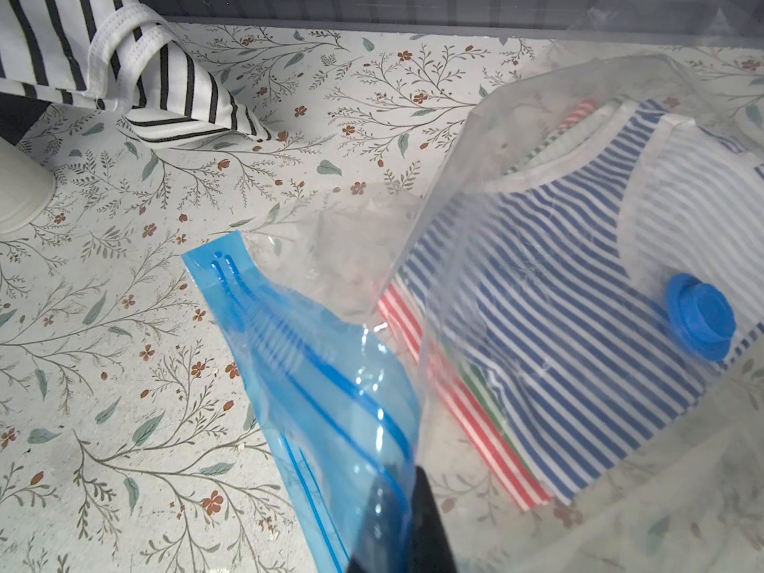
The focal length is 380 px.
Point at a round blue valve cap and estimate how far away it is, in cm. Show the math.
Position in the image: (701, 312)
Edge pixels: (684, 346), (713, 286)
Apparent size = √((713 − 684)² + (346 − 286)²) = 67 px
Physical size ≈ 4.2 cm
Distance from the camera = focal length × physical size ÷ apparent size = 380 × 4.2 ÷ 67 = 23.8 cm
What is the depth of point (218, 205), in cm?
41.5
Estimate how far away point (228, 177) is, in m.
0.431
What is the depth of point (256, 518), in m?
0.281
